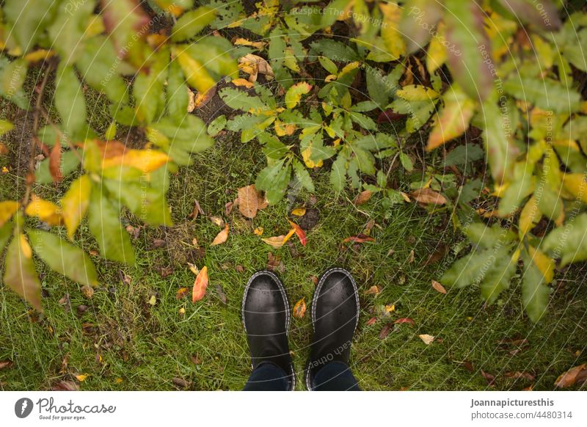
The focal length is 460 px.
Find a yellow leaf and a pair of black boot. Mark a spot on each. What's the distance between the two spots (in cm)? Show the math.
Yellow leaf: at (138, 160), depth ≈ 61.7 cm
Pair of black boot: at (324, 324), depth ≈ 105.2 cm
Gap in the image plane ≈ 42.5 cm
Depth gap = 105.2 - 61.7 = 43.5 cm
Total distance = √(gap in the image plane² + depth gap²) = √(42.5² + 43.5²) = 60.8 cm
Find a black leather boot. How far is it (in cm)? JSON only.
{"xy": [333, 320], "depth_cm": 104.5}
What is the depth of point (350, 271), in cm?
104.3
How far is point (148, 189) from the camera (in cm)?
62.3
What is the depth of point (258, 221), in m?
1.022
